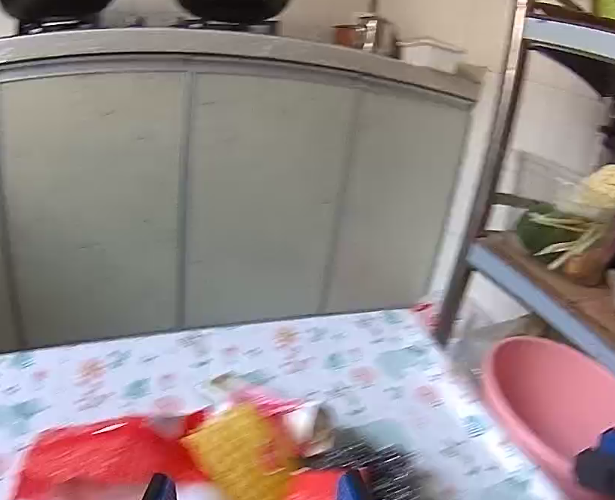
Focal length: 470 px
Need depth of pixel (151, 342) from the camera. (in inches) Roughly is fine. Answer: 15 in
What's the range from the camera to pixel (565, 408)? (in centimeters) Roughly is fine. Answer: 49 cm
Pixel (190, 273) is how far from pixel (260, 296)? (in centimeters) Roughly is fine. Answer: 20 cm
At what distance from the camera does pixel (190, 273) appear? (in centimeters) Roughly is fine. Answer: 106 cm
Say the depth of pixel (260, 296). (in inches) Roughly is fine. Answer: 46 in
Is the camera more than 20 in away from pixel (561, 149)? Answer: yes
